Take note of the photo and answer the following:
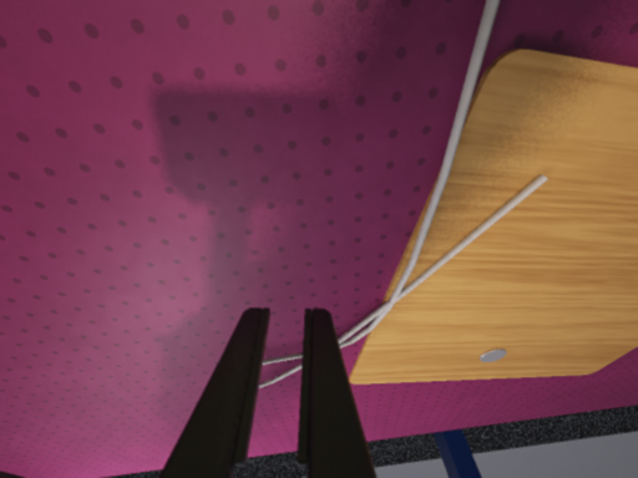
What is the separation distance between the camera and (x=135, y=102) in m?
0.099

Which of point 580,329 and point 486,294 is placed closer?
point 486,294

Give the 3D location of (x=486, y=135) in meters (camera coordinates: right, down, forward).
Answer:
(0.070, -0.044, 0.116)

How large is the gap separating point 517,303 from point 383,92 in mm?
185

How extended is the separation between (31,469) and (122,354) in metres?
0.337

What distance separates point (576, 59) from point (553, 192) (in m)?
0.062

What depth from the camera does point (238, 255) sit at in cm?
15.0

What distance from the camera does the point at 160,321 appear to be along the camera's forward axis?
180 millimetres

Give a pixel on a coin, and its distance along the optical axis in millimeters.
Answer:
[492, 355], 248 millimeters

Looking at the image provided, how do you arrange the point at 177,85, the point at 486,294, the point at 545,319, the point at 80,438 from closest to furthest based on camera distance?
1. the point at 177,85
2. the point at 486,294
3. the point at 545,319
4. the point at 80,438

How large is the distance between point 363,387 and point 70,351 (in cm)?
24.6

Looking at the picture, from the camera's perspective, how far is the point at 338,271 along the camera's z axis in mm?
166

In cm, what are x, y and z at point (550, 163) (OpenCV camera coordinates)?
(10.7, -3.5, 12.7)

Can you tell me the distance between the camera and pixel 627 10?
3.72 inches

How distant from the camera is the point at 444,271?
0.558ft

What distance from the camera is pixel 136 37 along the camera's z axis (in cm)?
8.7

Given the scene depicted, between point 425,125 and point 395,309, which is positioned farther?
point 395,309

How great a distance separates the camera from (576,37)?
0.098 meters
